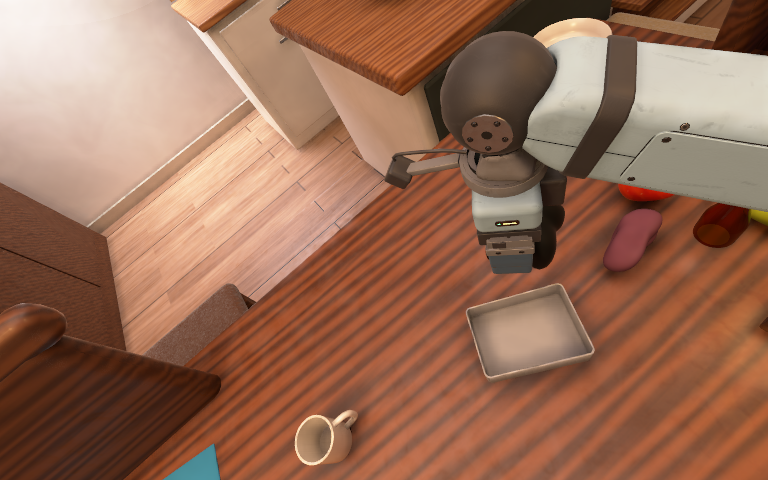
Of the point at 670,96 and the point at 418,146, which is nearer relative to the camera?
the point at 670,96

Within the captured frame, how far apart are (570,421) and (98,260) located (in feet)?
10.10

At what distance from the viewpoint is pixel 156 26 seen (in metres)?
2.40

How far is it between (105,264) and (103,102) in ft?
3.81

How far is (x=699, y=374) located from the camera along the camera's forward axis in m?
0.54

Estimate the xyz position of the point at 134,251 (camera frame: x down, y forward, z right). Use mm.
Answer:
(86, 2600, -1872)

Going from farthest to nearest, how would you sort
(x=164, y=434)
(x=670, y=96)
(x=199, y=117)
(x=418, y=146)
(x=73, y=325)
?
(x=199, y=117), (x=73, y=325), (x=418, y=146), (x=164, y=434), (x=670, y=96)

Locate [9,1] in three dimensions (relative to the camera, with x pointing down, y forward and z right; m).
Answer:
(-1.359, 1.974, -2.133)

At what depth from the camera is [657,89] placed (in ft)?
0.61

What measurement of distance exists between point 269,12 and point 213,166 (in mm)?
1351

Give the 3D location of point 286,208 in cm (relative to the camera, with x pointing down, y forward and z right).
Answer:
(-20.5, 225.4, -63.4)

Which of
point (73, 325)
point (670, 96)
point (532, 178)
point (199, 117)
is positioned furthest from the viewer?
point (199, 117)

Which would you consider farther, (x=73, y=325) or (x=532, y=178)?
(x=73, y=325)

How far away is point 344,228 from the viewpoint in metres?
0.94

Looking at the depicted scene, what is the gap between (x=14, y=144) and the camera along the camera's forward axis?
231.9 centimetres

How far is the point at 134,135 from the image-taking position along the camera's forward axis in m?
2.68

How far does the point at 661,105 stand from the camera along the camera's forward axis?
18.2cm

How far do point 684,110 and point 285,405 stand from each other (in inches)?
31.20

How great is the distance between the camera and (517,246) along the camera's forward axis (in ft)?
1.01

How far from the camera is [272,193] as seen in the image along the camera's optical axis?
238.2cm

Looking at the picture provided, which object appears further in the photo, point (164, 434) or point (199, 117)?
point (199, 117)

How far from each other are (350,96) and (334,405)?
1272mm

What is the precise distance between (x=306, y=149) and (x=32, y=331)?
216.0 cm
